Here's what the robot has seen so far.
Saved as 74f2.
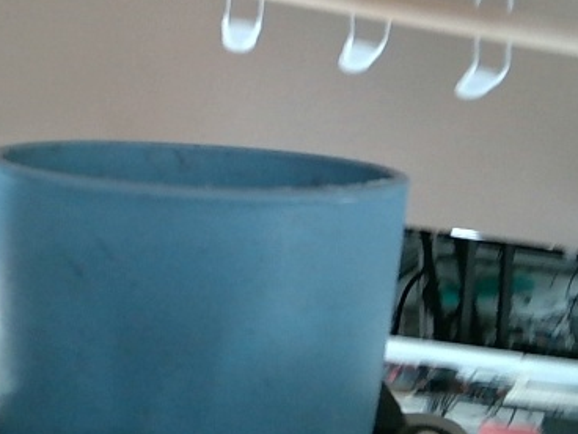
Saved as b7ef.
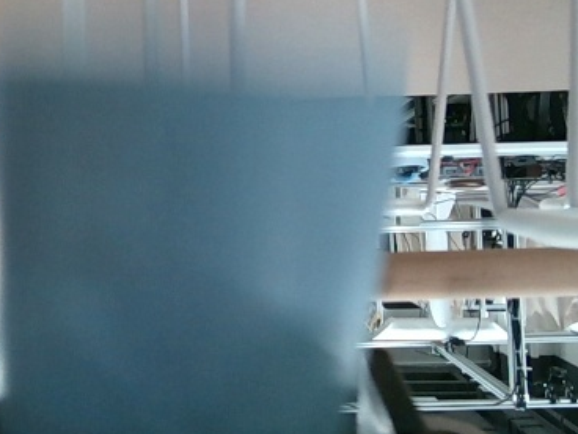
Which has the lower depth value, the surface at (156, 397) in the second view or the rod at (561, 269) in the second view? The surface at (156, 397) in the second view.
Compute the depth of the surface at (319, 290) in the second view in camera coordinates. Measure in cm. Roughly 10.9 centimetres.
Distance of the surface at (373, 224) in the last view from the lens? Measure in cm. Roughly 10.9 centimetres.
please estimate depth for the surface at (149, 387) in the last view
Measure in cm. Roughly 10.5 centimetres.
